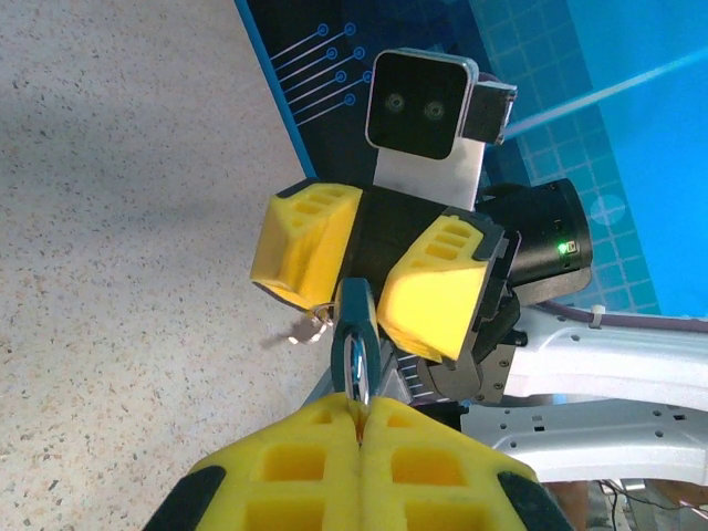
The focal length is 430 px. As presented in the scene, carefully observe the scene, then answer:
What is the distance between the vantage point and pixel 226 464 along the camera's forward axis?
0.213ft

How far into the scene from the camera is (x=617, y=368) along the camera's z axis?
0.293m

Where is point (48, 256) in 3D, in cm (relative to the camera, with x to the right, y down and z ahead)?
(-18.2, -0.5, 25.4)

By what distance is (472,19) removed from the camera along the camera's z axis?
59.1cm

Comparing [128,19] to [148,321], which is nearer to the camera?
[148,321]

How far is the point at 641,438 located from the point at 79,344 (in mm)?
410

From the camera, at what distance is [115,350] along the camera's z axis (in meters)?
0.274

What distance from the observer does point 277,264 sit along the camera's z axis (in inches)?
5.38

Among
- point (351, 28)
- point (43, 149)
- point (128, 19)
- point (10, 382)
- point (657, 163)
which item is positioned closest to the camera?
point (10, 382)

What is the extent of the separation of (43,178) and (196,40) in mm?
295

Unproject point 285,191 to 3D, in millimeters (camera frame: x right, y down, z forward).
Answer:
(-27, -29, 171)

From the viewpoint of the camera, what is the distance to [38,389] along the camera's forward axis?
0.226 m

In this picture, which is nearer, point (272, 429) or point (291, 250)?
point (272, 429)

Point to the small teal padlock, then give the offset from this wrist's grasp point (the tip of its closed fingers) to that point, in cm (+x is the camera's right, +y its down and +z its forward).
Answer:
(355,313), offset (-0.1, -2.3, 0.2)

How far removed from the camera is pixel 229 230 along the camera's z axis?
42.7cm

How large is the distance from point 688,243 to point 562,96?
266mm

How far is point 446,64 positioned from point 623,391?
0.260 meters

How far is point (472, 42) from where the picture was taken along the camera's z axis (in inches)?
23.54
